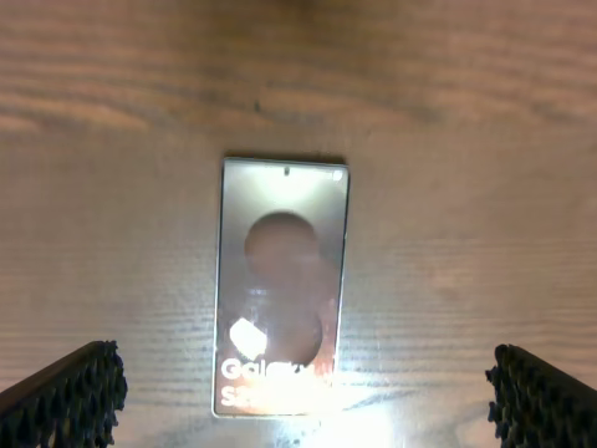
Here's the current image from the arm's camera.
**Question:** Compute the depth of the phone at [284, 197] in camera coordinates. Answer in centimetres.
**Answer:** Approx. 24.5 centimetres.

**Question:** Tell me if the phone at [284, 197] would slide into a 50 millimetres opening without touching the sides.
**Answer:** Nope.

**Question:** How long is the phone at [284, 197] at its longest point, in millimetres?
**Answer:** Approx. 165 millimetres.

